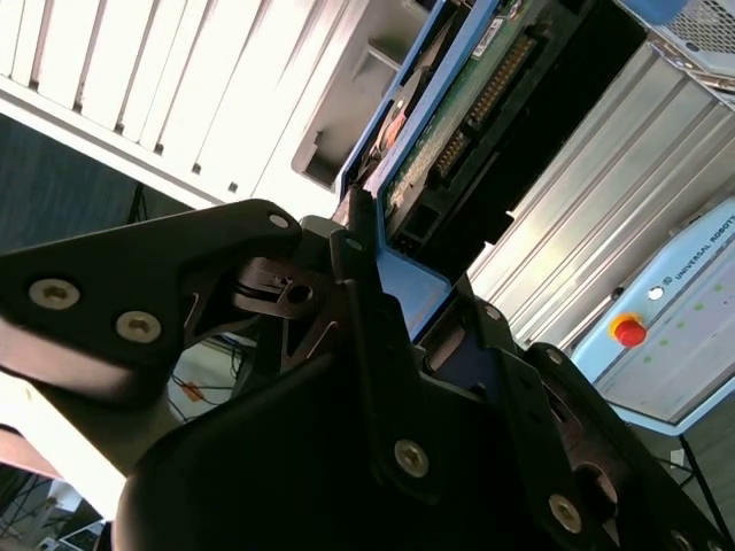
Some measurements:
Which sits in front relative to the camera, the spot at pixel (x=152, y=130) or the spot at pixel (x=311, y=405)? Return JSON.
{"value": "spot at pixel (x=311, y=405)"}

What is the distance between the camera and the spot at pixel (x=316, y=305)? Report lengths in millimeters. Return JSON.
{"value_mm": 111}

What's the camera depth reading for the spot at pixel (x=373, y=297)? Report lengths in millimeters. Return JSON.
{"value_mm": 97}

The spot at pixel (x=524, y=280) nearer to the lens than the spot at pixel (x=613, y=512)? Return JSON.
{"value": false}

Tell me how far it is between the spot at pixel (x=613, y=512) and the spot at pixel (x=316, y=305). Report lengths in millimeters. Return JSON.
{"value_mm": 78}

